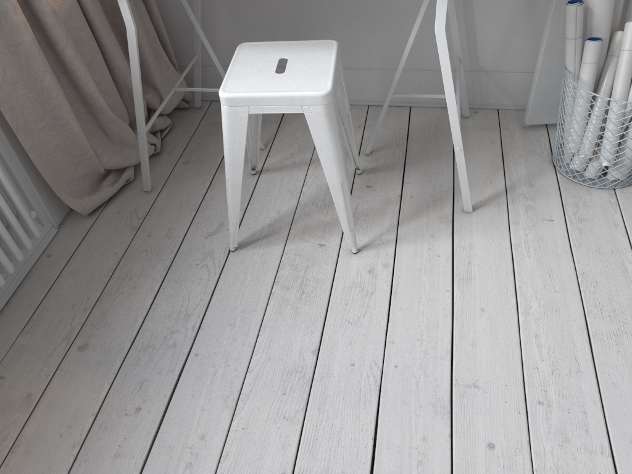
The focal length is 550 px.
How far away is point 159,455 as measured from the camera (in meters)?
1.28

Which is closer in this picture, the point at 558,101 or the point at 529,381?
the point at 529,381

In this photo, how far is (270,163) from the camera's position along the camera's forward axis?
206 cm

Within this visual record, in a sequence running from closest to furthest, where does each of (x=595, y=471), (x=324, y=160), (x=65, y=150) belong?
(x=595, y=471)
(x=324, y=160)
(x=65, y=150)

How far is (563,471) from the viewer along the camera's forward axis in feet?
3.91

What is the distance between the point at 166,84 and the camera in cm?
214

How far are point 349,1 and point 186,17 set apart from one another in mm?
656

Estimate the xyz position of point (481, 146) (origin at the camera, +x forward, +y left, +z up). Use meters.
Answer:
(2.04, -0.62, 0.33)

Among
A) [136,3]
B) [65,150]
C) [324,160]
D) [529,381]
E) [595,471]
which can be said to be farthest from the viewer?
[136,3]

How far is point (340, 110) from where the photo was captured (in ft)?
5.83

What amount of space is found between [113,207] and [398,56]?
47.8 inches

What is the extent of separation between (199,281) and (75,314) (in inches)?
14.5

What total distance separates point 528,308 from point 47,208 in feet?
5.06

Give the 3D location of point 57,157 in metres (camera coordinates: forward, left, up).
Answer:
(1.78, 0.84, 0.25)

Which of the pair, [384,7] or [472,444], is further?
[384,7]

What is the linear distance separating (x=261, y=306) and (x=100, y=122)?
2.82 feet

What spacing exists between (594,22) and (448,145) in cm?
61

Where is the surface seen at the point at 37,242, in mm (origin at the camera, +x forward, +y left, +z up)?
(1798, 916, -26)

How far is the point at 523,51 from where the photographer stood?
203 centimetres

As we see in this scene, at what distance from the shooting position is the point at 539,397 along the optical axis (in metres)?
1.32

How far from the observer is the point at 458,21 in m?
2.00

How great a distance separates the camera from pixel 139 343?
4.98ft

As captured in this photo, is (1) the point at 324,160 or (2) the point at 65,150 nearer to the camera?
(1) the point at 324,160
